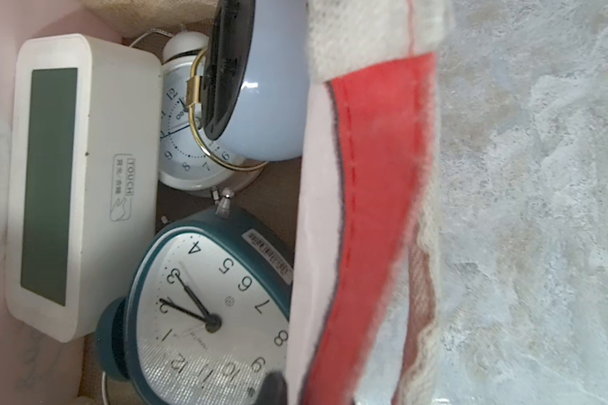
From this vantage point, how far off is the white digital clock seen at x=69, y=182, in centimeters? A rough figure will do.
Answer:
About 23cm
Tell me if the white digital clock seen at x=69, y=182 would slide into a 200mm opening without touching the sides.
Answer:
Yep
